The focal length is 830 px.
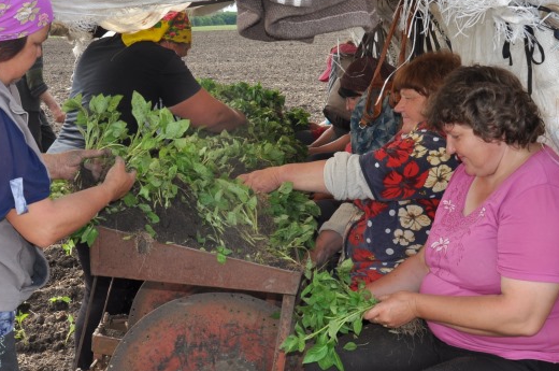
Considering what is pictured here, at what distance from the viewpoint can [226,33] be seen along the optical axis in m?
36.2

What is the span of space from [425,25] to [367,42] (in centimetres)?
165

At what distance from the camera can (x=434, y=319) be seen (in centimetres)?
282

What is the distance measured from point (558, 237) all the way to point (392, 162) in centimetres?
66

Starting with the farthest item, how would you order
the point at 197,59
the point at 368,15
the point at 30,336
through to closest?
the point at 197,59, the point at 30,336, the point at 368,15

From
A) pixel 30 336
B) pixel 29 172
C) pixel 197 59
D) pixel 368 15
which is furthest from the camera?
pixel 197 59

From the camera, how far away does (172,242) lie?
2.87 m

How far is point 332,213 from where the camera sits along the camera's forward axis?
4.31m

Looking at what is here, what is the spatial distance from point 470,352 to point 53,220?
4.93 ft

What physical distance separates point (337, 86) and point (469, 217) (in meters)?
2.61

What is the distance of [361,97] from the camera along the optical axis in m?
4.06

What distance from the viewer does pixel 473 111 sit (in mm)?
2751

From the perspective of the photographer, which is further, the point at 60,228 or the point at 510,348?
the point at 510,348

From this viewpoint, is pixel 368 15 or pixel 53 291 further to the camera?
pixel 53 291

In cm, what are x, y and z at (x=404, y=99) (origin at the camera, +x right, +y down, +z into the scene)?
(49, -34, 336)

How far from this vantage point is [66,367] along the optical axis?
175 inches

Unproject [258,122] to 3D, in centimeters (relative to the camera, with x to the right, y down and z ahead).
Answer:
(-12, -35, 469)

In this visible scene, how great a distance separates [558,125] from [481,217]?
0.44 m

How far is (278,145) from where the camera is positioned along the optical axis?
446 cm

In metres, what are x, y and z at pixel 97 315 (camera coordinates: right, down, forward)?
(-0.84, 0.60, 3.77)

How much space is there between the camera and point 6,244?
7.69 ft

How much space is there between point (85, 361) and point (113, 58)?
1.43m

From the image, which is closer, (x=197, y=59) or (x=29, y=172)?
(x=29, y=172)
